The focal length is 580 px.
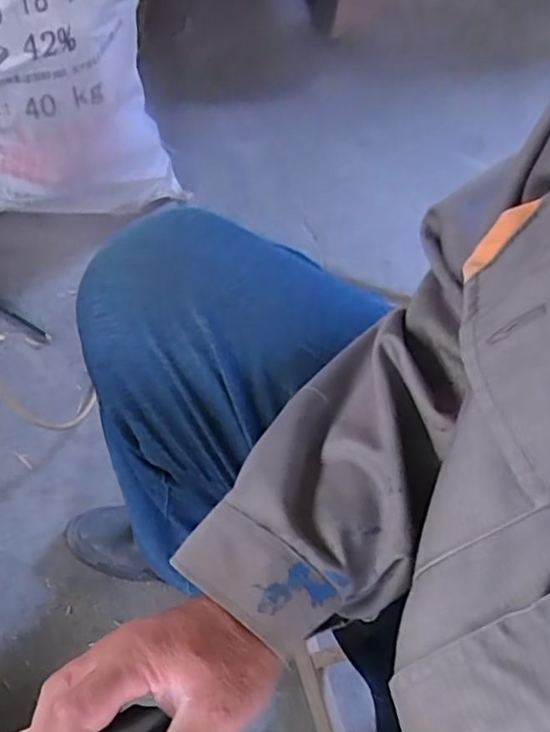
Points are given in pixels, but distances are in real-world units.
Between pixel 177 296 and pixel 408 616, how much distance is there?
9.57 inches

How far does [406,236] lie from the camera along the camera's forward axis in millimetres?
1170

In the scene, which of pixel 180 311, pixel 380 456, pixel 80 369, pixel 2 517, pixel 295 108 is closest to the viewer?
pixel 380 456

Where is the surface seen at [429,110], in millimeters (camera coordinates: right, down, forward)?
(259, -440, 1323)

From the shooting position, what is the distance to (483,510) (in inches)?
9.82

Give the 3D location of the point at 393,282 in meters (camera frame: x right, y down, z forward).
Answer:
(0.182, -0.117, 1.117)

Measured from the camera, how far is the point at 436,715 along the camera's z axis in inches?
9.50

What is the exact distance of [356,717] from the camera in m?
0.700

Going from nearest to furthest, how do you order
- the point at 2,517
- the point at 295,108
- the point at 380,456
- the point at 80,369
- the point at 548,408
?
1. the point at 548,408
2. the point at 380,456
3. the point at 2,517
4. the point at 80,369
5. the point at 295,108

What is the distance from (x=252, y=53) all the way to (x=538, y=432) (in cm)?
119.6

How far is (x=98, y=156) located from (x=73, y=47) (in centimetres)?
18.1

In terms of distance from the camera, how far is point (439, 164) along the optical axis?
4.155 feet

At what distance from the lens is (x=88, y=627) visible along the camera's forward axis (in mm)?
680

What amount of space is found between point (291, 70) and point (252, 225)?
35.4cm

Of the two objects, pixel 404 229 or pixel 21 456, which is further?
pixel 404 229

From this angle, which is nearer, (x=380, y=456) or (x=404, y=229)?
(x=380, y=456)

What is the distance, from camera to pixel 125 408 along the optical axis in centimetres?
42.5

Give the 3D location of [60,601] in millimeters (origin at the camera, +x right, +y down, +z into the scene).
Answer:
(-285, 314, 691)

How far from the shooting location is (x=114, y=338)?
407mm

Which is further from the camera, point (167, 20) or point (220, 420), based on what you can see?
point (167, 20)

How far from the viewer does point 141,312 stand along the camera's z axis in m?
0.398

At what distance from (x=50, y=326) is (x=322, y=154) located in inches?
24.08

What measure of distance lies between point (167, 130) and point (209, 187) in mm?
113
